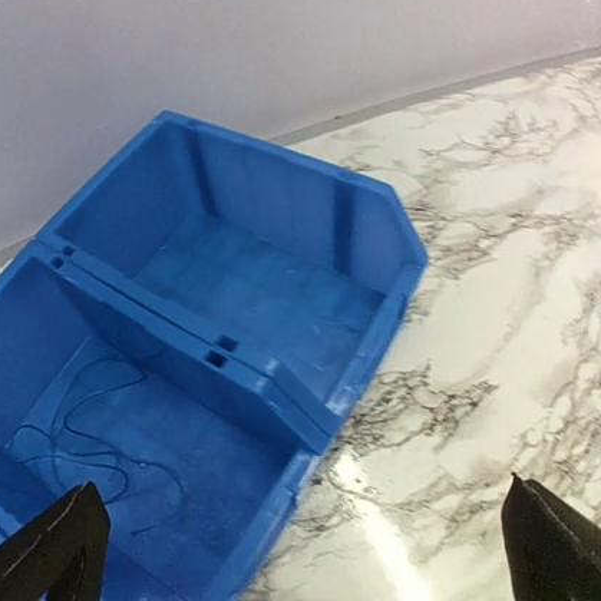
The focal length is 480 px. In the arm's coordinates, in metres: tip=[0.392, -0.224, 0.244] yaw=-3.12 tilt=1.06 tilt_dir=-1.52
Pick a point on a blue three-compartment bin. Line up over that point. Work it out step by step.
Blue three-compartment bin: pixel (184, 339)
Spot straight below the gripper: (322, 553)
Gap right in the image ≈ -0.071 m
Gap up in the image ≈ 0.109 m
Image right, in the arm's axes = (cos(yaw), sin(yaw)) = (cos(-3.12), sin(-3.12)) = (-1.000, -0.022)
Image up, in the arm's axes = (-sin(yaw), cos(yaw)) = (0.022, -1.000)
Move = gap right · image right + gap up · image up = -0.071 · (-1.000, -0.022) + 0.109 · (0.022, -1.000) = (0.073, -0.107) m
Goal = tip + move = (0.392, -0.224) + (0.073, -0.107) = (0.465, -0.331) m
Length of the move = √(0.073² + (-0.107)²) = 0.130 m
Lined up already (within 0.02 m)? 0.130 ≥ 0.02, so no
